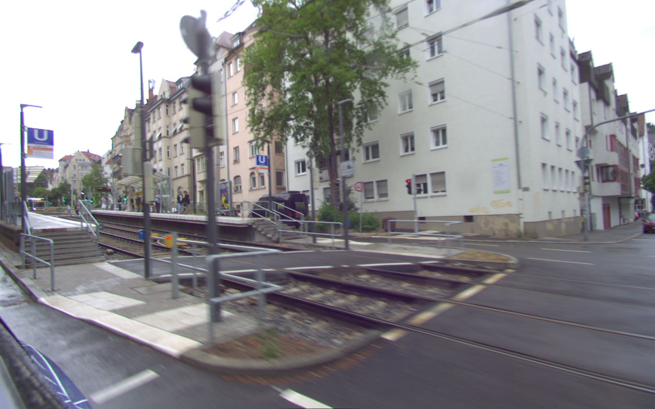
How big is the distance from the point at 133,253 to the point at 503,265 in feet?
44.9

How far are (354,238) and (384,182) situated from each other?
6018mm

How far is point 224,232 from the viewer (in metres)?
19.1

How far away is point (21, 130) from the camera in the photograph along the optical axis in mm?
11191

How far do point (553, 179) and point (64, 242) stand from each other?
24.3 m

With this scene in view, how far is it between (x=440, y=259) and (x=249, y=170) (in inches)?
1181

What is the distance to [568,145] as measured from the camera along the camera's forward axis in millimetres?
23919

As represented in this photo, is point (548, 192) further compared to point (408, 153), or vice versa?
point (408, 153)

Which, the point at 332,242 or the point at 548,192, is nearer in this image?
the point at 332,242

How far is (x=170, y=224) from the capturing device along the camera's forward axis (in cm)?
2312

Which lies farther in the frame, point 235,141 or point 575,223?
point 235,141

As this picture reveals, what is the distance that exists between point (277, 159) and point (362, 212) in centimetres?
1355

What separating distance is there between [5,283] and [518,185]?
2002 centimetres

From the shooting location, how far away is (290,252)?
499 inches

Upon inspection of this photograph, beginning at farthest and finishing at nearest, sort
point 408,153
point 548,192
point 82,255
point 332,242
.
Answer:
point 408,153 → point 548,192 → point 332,242 → point 82,255

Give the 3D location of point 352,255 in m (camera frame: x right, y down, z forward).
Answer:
(0.98, 1.65, 11.10)

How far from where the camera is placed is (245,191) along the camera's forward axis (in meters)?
37.6

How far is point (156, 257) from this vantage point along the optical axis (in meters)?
12.5

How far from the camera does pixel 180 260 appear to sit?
10630 mm

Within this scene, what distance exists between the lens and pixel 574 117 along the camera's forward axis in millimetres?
26728

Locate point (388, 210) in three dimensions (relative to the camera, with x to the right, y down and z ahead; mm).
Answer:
(4564, 503, 23478)

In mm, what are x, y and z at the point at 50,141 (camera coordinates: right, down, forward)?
(-9401, -2065, 11764)

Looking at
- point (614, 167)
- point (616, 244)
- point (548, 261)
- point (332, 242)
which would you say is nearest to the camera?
point (548, 261)
